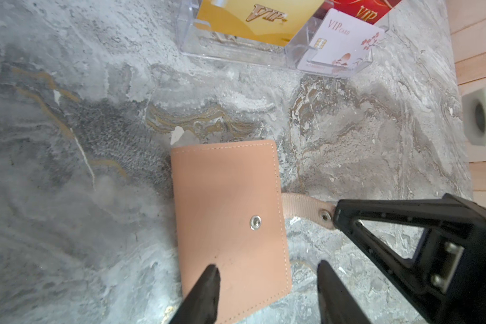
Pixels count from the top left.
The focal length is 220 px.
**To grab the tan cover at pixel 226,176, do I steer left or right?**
left

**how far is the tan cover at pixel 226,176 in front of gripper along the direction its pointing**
Something like 58mm.

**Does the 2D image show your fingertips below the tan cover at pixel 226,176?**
Yes.

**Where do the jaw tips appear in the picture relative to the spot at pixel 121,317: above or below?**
In the picture, the jaw tips are above the spot at pixel 121,317.

